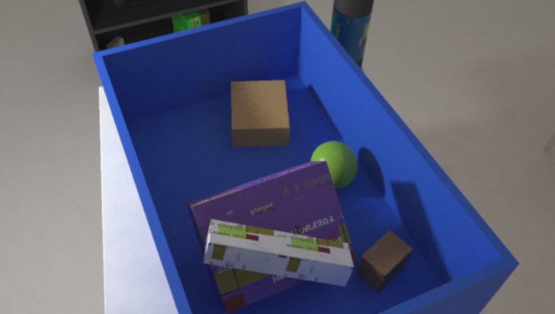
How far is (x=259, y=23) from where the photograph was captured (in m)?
0.954

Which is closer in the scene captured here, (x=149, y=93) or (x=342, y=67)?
(x=342, y=67)

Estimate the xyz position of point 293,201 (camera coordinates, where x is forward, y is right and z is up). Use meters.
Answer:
(0.735, 0.022, -0.063)

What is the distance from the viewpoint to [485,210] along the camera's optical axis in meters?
1.857

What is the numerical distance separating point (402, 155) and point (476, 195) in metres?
1.242

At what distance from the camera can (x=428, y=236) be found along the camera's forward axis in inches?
31.12

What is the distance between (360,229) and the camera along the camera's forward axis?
855 mm

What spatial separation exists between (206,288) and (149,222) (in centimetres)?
17.8

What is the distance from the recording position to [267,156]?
3.116 ft

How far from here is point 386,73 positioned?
2318 millimetres

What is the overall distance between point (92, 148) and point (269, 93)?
124.4 cm

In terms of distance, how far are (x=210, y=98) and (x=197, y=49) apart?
0.129 m

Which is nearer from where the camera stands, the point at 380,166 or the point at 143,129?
the point at 380,166

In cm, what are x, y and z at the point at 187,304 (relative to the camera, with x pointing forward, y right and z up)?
(59.1, -10.4, -16.9)

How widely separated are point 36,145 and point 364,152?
155.2 centimetres

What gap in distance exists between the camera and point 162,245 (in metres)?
0.639

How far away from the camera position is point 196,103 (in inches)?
40.74

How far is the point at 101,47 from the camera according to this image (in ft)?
7.784

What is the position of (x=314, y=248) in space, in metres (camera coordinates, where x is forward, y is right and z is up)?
(0.687, 0.049, -0.121)

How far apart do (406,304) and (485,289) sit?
12.9cm

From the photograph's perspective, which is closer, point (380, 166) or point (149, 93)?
point (380, 166)
